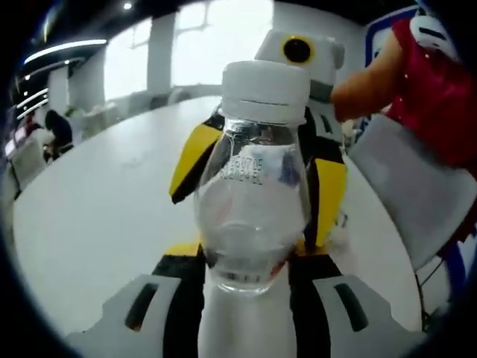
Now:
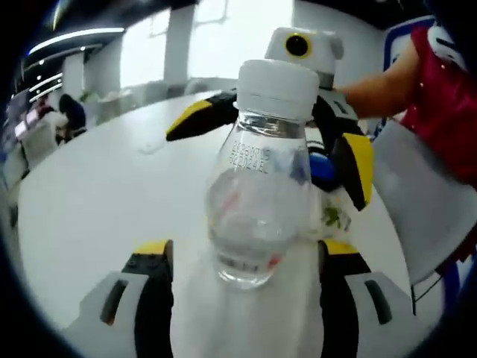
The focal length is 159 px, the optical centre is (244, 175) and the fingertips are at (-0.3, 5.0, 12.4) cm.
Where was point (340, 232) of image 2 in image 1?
[337, 229]
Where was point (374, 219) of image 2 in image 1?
[370, 211]
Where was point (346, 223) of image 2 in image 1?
[343, 220]
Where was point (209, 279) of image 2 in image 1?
[210, 291]
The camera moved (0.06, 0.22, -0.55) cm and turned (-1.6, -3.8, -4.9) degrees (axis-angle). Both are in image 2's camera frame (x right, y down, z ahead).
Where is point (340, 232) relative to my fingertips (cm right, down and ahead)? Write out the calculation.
Same point in image 1: (337, 229)
Lens distortion: too large to triangulate
Depth by eye ≈ 14.5 cm
Right of the camera ≈ 10.6 cm
Down from the camera ≈ 6.3 cm
Offset = (right, down, depth) - fingertips = (10.6, 6.3, 14.5) - (-0.3, 5.0, 12.4) = (10.9, 1.3, 2.1) cm
Between the fingers? no
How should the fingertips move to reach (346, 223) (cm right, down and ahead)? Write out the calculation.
Same point in image 1: (343, 220)
Lens distortion: too large to triangulate
Depth by eye ≈ 14.7 cm
Right of the camera ≈ 11.6 cm
Down from the camera ≈ 5.4 cm
Offset = (right, down, depth) - fingertips = (11.6, 5.4, 14.7) - (-0.3, 5.0, 12.4) = (11.9, 0.4, 2.3) cm
Between the fingers? no
